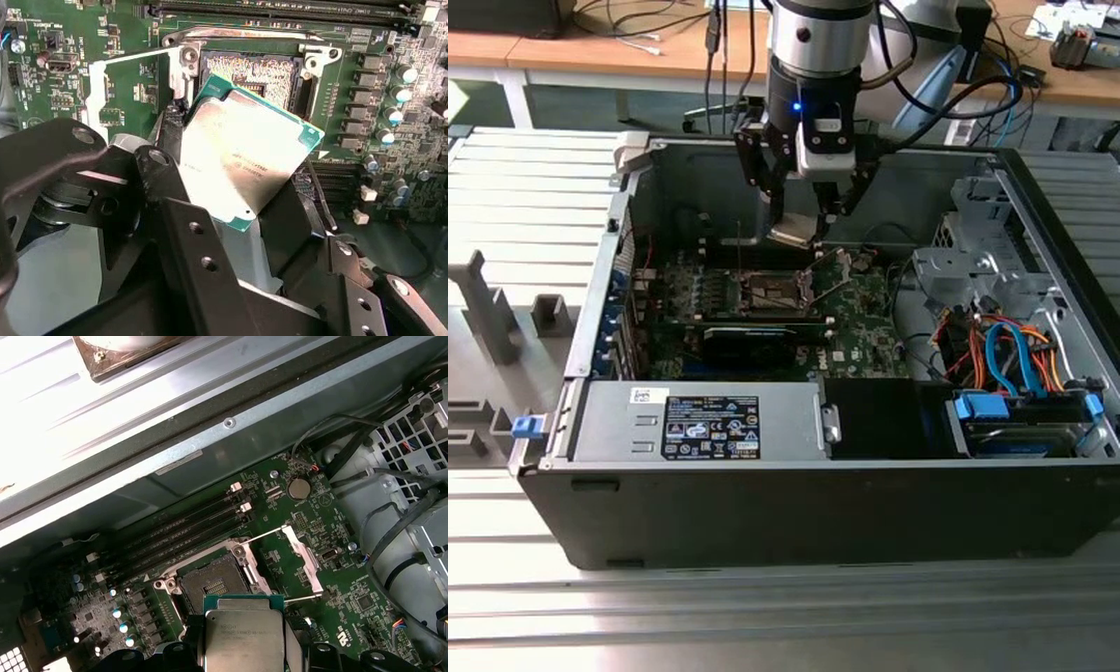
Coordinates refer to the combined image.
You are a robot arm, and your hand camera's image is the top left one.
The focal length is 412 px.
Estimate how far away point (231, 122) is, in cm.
13.9
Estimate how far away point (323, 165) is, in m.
0.278
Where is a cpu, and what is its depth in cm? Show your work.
Position in the image: (250, 153)
Opposite edges: (182, 128), (284, 182)
Apparent size = sqrt((284 - 182)^2 + (182 - 128)^2) = 115 px
Physical size ≈ 4.1 cm
Depth = focal length * physical size / apparent size = 412 * 4.1 / 115 = 14.7 cm
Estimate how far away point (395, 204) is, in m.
0.290
